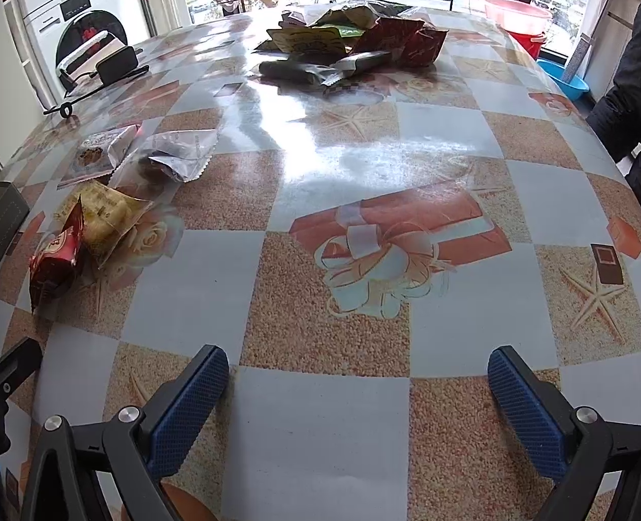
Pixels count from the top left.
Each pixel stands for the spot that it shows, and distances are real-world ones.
Distance (the point at [283, 252], the point at [325, 136]):
0.088 m.
Distance (the point at [250, 81], the point at [328, 520]):
0.308 m.
Distance (the point at [394, 232], the point at [257, 219]):
0.067 m.
the point at [394, 232] observed depth:
0.142 m.
the point at [328, 520] camera range:
0.082 m.
the point at [283, 252] or the point at [325, 136] farther away:
The point at [325, 136].
